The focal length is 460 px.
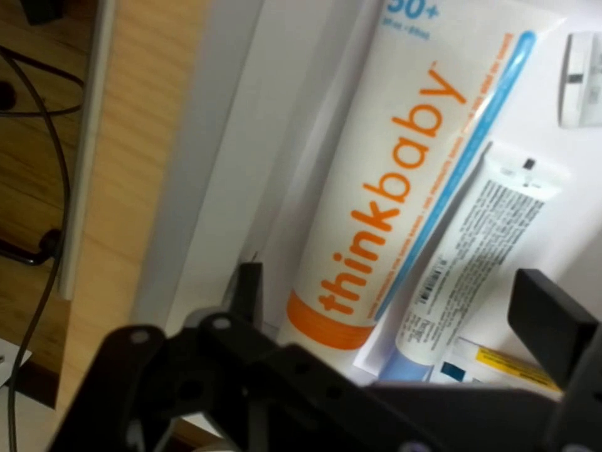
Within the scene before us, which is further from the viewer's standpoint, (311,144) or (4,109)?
(4,109)

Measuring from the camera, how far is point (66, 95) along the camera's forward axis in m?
1.003

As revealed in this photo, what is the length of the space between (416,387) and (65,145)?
3.756ft

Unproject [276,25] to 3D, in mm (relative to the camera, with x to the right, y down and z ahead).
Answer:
(-6, -48, 111)

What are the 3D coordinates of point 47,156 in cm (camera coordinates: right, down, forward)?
(-59.7, -16.4, 109.2)

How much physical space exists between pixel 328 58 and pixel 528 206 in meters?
0.087

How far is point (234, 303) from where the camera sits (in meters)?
0.128

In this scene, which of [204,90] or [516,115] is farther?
[516,115]

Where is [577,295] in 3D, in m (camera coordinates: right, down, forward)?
(0.105, 0.026, 0.173)

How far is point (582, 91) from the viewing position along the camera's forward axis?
0.143m

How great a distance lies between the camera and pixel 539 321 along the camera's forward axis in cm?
14.1

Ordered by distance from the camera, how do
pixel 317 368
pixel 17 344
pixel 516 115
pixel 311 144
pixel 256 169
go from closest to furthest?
pixel 317 368
pixel 256 169
pixel 516 115
pixel 311 144
pixel 17 344

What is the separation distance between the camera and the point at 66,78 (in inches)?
38.67

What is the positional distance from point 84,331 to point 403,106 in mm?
116

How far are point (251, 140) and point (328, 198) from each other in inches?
1.95

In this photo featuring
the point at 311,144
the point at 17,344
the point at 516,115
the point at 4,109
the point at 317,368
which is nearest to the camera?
the point at 317,368

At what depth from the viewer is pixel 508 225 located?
0.537 ft

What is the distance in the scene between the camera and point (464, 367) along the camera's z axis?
0.649 feet

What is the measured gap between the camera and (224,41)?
0.098 m

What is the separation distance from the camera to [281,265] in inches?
7.96

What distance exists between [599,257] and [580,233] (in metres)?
0.012

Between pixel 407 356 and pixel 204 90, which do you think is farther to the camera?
pixel 407 356

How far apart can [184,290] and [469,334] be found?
11.9 cm
